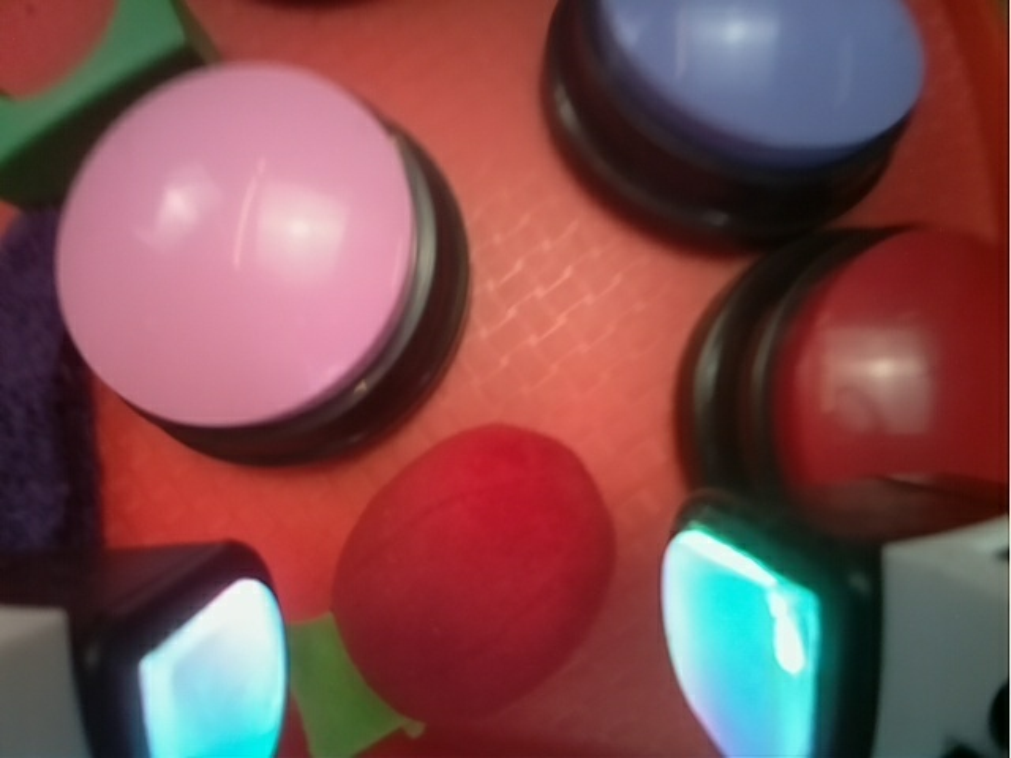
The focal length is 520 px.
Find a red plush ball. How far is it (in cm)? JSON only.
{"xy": [471, 572], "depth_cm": 7.8}
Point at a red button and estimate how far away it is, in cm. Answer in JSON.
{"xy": [893, 373], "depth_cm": 8.7}
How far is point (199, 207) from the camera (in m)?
0.093
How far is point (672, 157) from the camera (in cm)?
10.3
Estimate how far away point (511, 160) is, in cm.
12.7
